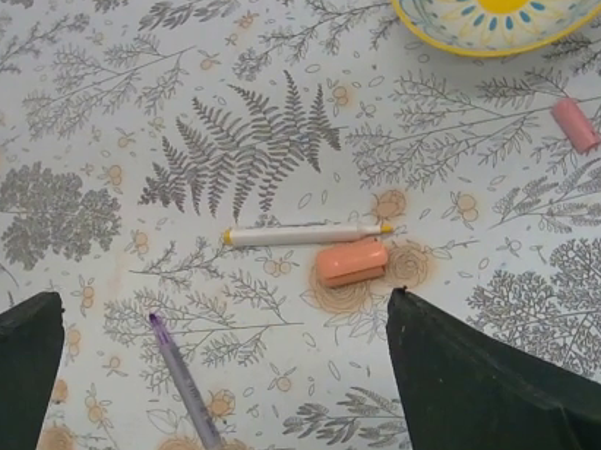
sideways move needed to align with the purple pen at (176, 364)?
3.6 centimetres left

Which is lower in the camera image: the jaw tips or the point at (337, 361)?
the point at (337, 361)

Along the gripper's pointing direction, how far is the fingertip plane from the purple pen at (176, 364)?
about 10.5 centimetres

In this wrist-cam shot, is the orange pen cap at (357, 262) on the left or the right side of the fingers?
right

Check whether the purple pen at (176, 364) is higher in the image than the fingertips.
no

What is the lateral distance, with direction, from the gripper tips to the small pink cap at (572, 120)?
19.2 centimetres right

